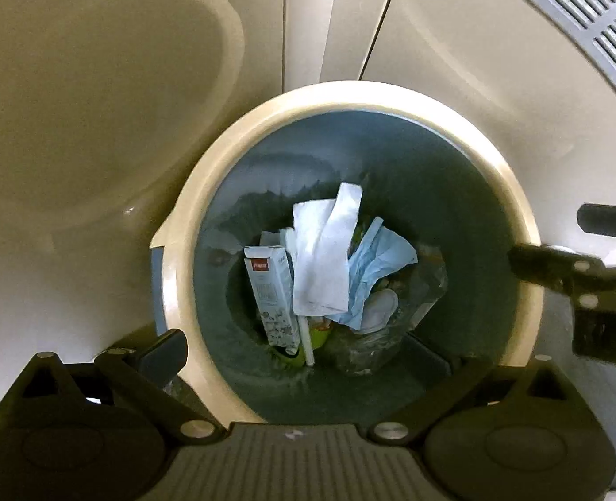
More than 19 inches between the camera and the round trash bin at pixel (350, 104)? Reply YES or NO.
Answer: NO
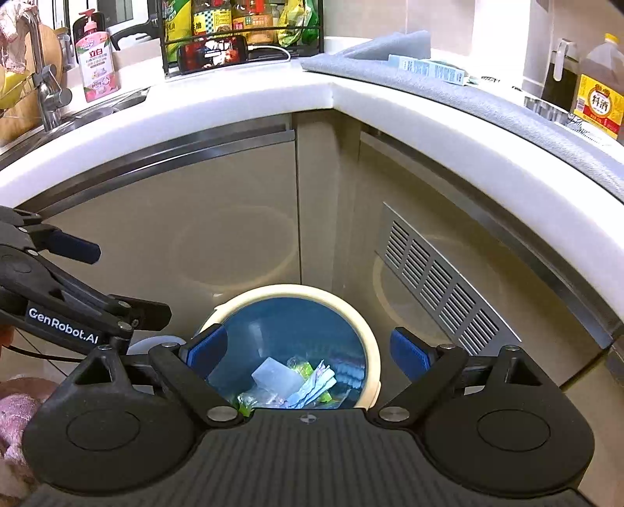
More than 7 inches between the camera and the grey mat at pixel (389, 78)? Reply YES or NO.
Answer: YES
